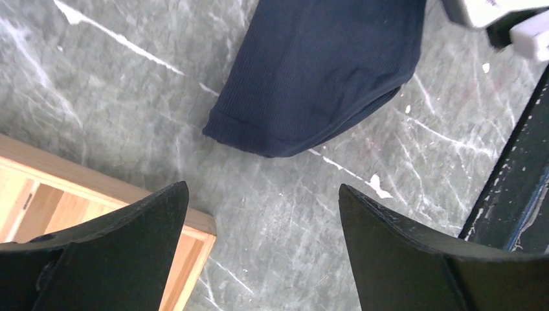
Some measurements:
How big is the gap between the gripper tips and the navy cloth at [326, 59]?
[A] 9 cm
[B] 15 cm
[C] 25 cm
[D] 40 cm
[B] 15 cm
